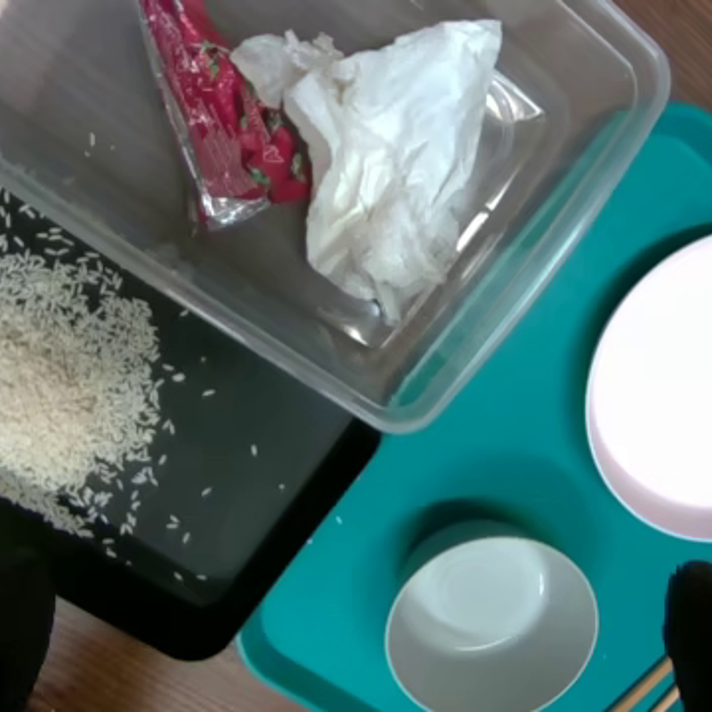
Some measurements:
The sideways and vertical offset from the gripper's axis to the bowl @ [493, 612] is 8.3 centimetres to the right and 25.1 centimetres down.
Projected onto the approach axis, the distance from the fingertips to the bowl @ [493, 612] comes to 22.4 centimetres.
